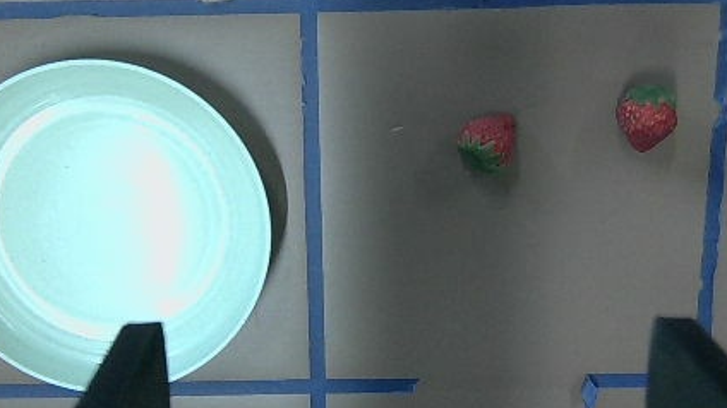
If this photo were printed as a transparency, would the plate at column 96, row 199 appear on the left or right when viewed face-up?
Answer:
left
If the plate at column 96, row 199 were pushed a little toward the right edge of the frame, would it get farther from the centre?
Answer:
no
